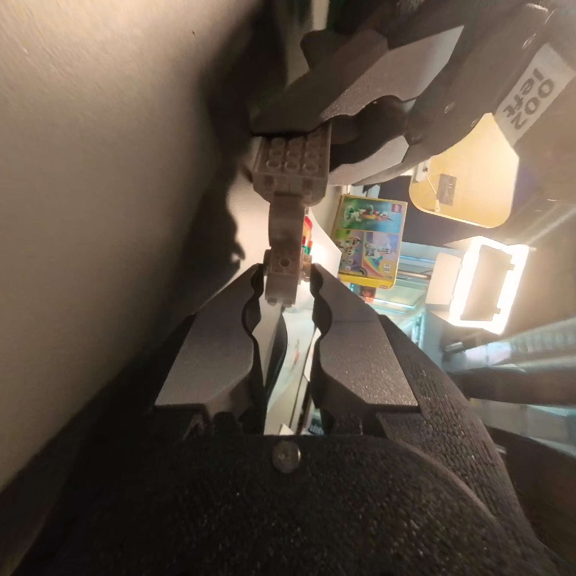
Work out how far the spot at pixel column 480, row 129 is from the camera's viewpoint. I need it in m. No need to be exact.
about 0.57 m
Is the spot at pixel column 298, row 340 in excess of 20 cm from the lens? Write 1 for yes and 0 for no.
1
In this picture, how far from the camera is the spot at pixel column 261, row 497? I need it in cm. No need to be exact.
about 4 cm
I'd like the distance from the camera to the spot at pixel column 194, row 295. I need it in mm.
about 109 mm
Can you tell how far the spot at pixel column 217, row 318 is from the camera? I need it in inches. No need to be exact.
about 4 in
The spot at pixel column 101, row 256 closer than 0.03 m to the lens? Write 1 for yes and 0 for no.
0
